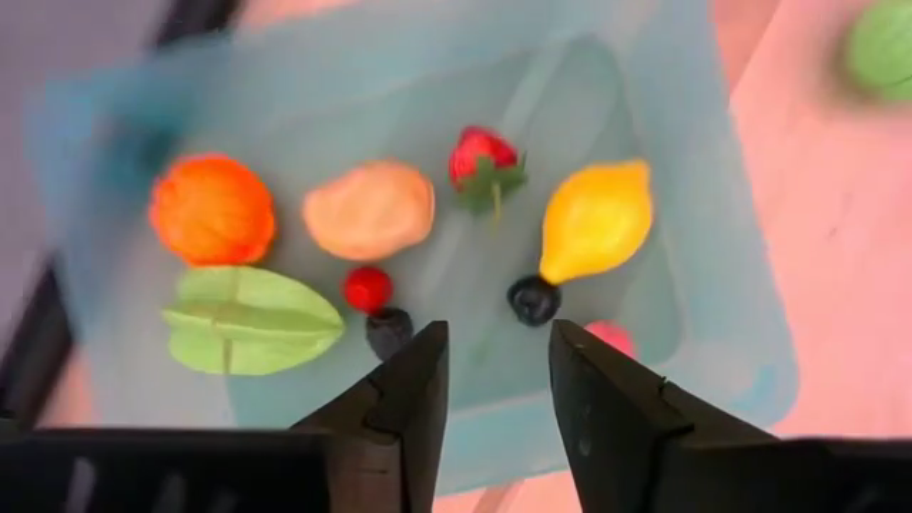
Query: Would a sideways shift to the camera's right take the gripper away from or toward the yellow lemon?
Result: toward
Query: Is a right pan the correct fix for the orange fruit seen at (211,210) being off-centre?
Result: no
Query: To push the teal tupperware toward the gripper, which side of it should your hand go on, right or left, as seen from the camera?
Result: right
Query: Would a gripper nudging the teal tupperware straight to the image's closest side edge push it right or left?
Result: right
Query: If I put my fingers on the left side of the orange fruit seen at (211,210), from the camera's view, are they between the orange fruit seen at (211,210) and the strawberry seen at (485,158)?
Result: no
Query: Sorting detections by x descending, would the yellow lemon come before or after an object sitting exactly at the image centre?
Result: before
